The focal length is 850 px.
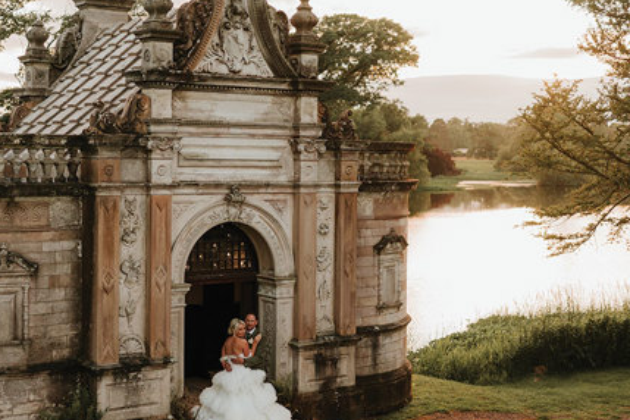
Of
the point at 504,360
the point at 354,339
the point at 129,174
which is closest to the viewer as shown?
the point at 129,174

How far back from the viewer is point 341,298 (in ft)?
52.2

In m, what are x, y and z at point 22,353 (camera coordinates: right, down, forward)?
(-4.47, 2.20, 12.88)

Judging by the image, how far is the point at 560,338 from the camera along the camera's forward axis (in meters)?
22.8

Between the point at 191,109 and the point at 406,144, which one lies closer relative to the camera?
the point at 191,109

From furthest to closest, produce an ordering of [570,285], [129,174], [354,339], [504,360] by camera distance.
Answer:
[570,285] → [504,360] → [354,339] → [129,174]

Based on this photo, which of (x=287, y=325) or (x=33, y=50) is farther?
(x=33, y=50)

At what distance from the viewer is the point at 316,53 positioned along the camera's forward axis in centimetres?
1532

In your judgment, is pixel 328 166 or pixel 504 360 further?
pixel 504 360

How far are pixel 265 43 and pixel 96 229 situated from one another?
441 centimetres

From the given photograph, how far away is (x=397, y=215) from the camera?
17.3m

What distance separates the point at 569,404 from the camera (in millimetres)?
18410

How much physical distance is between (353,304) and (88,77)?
285 inches

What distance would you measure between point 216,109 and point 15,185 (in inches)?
142

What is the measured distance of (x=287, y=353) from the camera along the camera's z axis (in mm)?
15559

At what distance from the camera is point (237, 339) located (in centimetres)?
1416

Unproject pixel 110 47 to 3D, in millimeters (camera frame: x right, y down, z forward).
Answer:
(-4443, -3534, 18165)

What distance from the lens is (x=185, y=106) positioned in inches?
551

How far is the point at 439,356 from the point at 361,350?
7181 mm

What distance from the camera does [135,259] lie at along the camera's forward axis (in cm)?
1351

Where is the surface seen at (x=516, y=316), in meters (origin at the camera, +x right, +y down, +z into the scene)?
(6.46, 3.41, 28.55)

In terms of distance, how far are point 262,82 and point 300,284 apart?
3.67m

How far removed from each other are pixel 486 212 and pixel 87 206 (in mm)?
48317
